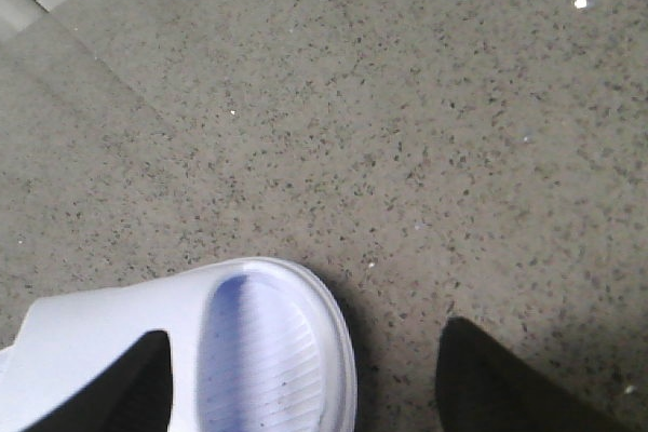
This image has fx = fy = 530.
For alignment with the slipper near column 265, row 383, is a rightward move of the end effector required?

no

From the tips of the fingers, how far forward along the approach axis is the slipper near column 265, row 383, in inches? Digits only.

2.4

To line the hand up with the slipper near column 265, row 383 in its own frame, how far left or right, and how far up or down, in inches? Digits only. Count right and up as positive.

(-0.6, -2.1)

